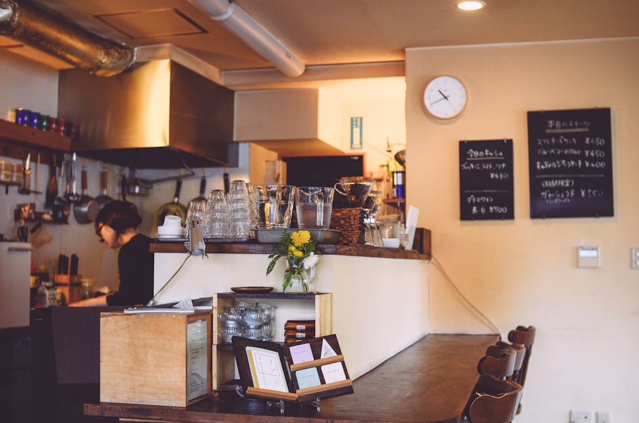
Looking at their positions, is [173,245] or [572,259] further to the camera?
[572,259]

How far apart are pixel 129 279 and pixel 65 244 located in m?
1.72

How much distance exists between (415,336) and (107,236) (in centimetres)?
187

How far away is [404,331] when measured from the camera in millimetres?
3404

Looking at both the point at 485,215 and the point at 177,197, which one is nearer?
the point at 485,215

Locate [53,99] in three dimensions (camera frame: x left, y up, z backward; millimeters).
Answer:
(1855, 777, -4824)

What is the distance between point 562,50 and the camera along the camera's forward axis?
4.27 meters

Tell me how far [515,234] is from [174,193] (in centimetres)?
279

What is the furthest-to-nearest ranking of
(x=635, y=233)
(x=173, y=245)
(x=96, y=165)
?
1. (x=96, y=165)
2. (x=635, y=233)
3. (x=173, y=245)

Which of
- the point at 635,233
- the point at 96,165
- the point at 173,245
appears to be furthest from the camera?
the point at 96,165

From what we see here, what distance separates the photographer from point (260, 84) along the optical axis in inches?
203

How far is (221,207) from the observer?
2.42 m

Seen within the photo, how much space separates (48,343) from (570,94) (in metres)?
3.26

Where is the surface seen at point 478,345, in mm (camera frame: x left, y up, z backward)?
(-828, -698, -3611)

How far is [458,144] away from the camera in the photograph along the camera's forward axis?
14.3ft

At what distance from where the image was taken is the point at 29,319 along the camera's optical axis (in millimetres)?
4105

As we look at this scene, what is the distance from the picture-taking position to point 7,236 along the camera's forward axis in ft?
14.4

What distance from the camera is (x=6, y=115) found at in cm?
445

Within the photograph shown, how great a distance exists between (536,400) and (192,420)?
291 cm

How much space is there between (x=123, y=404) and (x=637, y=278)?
3256mm

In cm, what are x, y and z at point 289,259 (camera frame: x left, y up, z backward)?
(9, -15, -214)

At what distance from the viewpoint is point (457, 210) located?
434 cm
